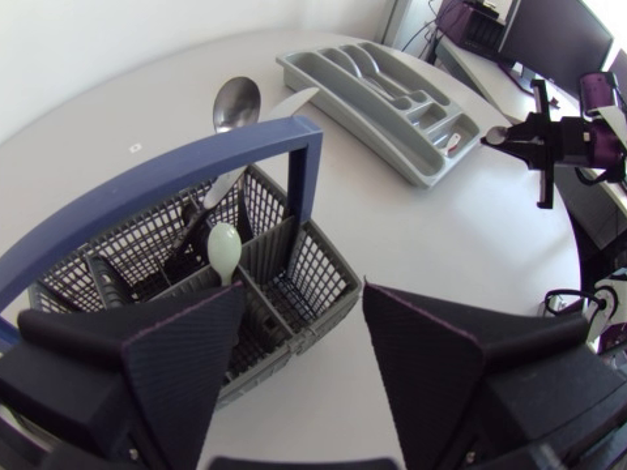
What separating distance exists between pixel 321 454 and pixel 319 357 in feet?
0.34

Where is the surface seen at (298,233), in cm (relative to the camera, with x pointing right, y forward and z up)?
(-1.2, 23.1, 0.1)

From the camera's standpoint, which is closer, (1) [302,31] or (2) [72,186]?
(2) [72,186]

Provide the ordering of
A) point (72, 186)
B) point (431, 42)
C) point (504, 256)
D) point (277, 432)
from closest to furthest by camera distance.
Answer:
point (277, 432) < point (72, 186) < point (504, 256) < point (431, 42)

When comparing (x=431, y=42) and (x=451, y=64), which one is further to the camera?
(x=431, y=42)

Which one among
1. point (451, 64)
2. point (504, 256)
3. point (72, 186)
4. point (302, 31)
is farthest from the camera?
point (451, 64)

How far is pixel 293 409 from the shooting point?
0.25 m

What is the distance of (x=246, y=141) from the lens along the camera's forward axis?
12.2 cm

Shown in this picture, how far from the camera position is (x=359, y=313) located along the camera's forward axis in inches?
12.38

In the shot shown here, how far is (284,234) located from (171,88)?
43.5 centimetres

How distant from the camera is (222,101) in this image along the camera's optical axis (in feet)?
0.66

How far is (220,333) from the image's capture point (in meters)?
0.08

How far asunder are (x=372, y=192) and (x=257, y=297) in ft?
0.86

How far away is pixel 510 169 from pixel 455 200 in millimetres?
234

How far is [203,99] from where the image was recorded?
456mm

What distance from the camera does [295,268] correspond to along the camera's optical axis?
0.28 meters

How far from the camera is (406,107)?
19.48 inches

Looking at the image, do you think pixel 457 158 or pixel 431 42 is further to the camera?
pixel 431 42

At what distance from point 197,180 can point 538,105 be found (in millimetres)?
388

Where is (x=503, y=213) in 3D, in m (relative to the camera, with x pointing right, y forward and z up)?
(0.339, 0.449, 0.032)

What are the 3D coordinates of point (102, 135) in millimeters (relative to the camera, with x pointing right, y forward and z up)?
(-347, 377, 159)

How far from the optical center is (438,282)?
0.35 meters

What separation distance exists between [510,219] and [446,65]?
922mm
